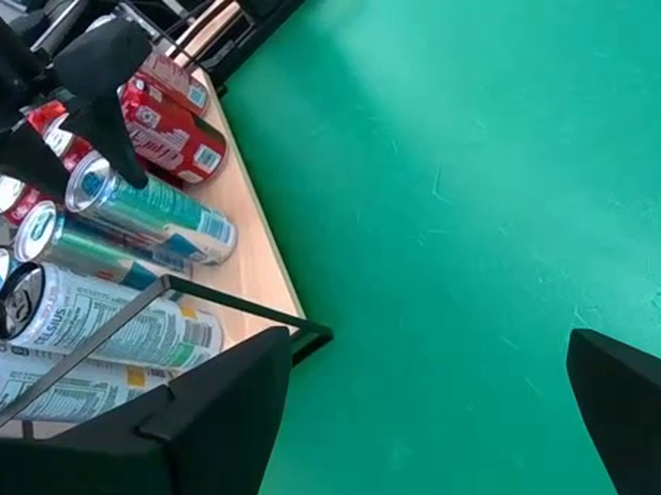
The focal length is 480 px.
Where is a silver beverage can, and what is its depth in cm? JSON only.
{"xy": [56, 240], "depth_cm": 35.9}
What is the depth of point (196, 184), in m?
0.516
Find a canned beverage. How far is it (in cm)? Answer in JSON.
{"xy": [154, 213], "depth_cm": 39.4}
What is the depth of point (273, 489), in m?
0.399
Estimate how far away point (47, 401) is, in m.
0.331
